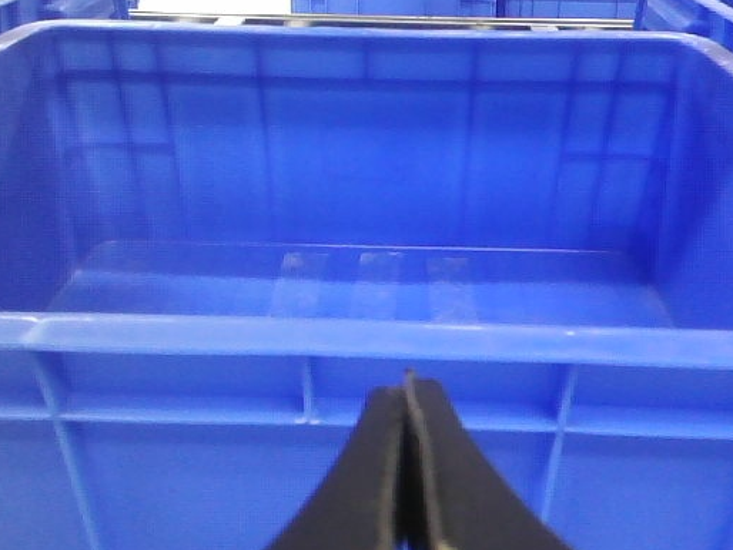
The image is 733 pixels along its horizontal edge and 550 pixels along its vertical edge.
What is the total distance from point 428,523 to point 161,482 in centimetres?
15.5

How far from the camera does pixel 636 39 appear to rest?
432 millimetres

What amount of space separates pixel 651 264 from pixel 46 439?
1.328 ft

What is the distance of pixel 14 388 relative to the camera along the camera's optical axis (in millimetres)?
191

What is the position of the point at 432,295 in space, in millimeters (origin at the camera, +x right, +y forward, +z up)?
(45, 472, -14)

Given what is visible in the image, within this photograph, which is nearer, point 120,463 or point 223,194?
point 120,463

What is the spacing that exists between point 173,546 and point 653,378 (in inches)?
6.09

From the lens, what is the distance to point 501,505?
78mm

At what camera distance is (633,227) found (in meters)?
0.497

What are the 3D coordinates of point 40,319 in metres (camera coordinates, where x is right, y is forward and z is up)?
(-0.085, 0.188, -0.012)

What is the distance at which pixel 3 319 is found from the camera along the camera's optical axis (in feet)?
0.614

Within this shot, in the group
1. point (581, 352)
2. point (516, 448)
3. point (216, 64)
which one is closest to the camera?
point (581, 352)

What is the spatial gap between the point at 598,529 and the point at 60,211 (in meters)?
0.391

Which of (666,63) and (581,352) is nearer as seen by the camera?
(581,352)

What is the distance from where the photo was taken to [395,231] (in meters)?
0.510

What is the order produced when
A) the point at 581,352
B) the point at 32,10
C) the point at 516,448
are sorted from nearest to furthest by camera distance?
the point at 581,352, the point at 516,448, the point at 32,10

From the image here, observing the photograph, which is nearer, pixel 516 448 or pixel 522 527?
pixel 522 527

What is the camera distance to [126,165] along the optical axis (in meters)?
0.491

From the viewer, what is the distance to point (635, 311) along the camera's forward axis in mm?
457

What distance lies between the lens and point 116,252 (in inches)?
20.06

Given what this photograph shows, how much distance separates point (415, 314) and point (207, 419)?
0.902 feet

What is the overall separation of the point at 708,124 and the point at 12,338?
14.78 inches

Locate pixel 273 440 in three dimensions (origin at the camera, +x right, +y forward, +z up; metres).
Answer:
(-0.026, 0.202, -0.047)
